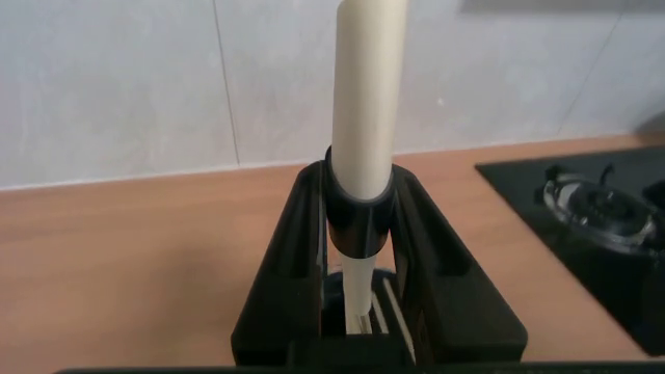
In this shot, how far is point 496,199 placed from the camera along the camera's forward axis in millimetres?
631

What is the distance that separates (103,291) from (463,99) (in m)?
0.73

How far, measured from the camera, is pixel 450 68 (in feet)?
2.23

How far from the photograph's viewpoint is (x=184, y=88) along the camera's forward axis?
588mm

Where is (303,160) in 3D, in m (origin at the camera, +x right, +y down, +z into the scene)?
(-0.057, -0.065, 0.732)

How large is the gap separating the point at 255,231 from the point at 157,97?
29.1cm

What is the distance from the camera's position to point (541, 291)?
480 millimetres

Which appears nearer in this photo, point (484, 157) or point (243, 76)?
point (243, 76)

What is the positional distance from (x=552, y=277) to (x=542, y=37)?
475 millimetres

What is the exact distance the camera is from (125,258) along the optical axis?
494 millimetres

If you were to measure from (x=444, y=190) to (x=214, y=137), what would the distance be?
0.46 meters

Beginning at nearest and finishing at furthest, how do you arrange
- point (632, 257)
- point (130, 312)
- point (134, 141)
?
1. point (130, 312)
2. point (632, 257)
3. point (134, 141)

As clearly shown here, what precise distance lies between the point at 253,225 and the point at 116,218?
0.729ft

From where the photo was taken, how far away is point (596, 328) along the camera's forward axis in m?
0.44

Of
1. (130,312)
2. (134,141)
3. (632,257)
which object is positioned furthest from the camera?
(134,141)

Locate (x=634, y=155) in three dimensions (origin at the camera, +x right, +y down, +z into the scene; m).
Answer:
(0.670, -0.077, 0.735)

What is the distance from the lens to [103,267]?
1.572 feet

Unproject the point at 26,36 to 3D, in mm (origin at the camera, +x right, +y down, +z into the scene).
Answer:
(-440, -223, 488)

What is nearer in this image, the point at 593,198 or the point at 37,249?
the point at 37,249

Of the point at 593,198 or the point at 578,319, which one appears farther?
the point at 593,198

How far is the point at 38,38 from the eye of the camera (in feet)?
1.62

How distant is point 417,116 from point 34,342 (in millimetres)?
706

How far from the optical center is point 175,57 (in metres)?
0.55
